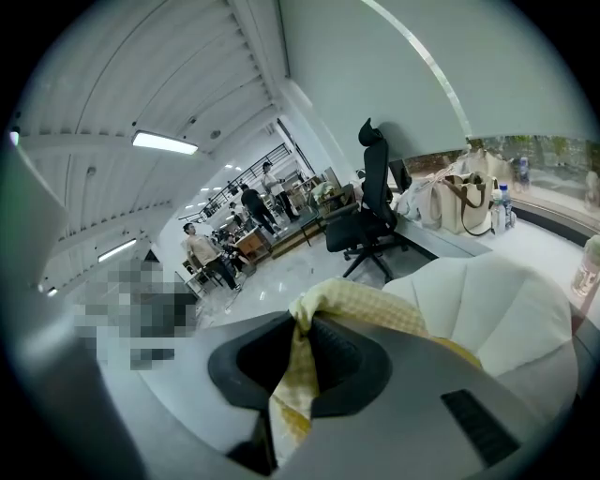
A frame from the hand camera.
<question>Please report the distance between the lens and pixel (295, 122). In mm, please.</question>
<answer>Pixel (295, 122) sits about 2215 millimetres away.</answer>
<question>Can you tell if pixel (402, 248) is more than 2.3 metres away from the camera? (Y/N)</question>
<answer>N</answer>
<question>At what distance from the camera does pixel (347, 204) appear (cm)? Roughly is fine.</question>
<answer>It's 148 centimetres away.</answer>
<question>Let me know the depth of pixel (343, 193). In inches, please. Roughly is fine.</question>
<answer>Pixel (343, 193) sits about 52 inches away.</answer>
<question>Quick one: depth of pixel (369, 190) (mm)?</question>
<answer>Depth: 1078 millimetres.</answer>
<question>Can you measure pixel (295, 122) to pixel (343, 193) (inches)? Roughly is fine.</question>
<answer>Estimated: 82 inches.</answer>
